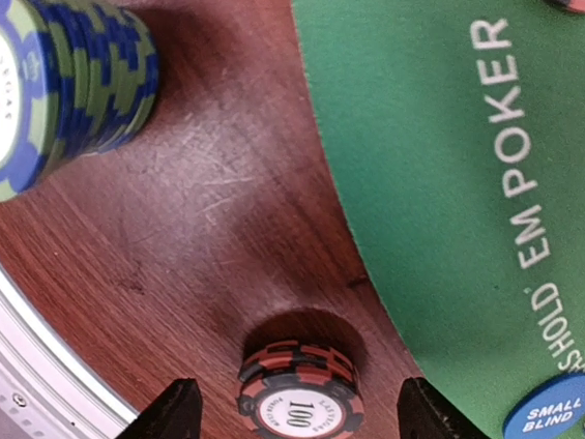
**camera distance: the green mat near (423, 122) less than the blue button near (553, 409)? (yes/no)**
yes

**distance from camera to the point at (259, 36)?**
~7.7 centimeters

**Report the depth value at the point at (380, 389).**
~11.3 centimeters

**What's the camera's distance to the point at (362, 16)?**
~7.1 centimeters

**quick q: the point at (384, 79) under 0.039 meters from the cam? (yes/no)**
no

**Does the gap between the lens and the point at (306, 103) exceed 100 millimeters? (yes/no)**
no

